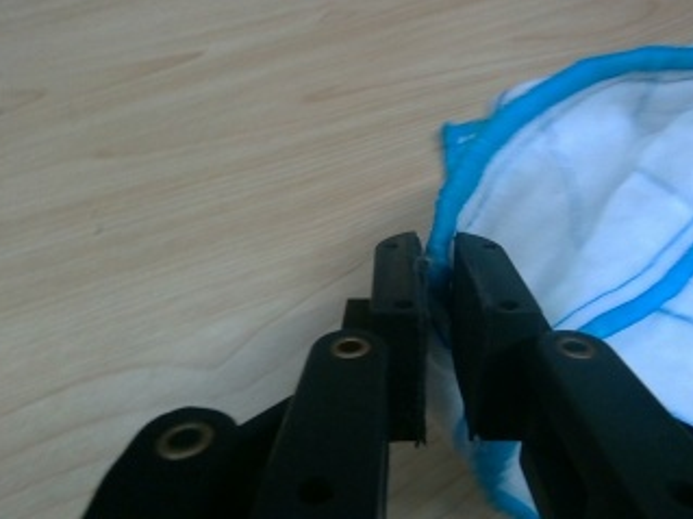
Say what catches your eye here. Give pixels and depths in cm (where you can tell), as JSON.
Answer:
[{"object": "blue hem", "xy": [442, 252]}, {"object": "cloth", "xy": [678, 259], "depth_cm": 14.0}]

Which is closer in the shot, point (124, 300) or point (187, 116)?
point (124, 300)

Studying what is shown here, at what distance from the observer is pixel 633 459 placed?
4.7cm

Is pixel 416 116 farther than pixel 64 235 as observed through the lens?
Yes

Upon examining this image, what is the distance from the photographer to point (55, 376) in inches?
6.04

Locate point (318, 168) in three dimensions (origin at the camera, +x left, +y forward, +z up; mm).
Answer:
(11, 194, 37)

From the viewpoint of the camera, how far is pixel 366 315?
3.55 inches

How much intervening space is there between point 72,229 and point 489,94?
0.184 metres

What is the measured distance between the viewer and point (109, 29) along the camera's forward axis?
25.1 centimetres

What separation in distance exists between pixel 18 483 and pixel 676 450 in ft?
0.524

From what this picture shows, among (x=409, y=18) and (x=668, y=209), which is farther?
(x=409, y=18)

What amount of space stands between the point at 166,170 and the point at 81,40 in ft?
0.350

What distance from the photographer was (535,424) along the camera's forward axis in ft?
0.224

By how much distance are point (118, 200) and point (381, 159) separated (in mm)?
104

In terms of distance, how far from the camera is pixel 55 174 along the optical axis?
0.651 ft

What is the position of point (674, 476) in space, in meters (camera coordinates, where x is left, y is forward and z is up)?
(-0.033, 0.044, -0.022)

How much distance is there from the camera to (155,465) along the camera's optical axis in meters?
0.055

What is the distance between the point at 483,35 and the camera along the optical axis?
24.0 centimetres
